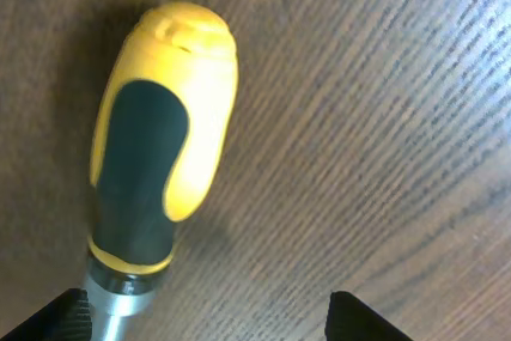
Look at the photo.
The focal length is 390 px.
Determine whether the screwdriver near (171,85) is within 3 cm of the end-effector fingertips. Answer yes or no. No.
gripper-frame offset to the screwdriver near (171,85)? 0.8 cm left, then 5.2 cm up, then 1.6 cm forward.
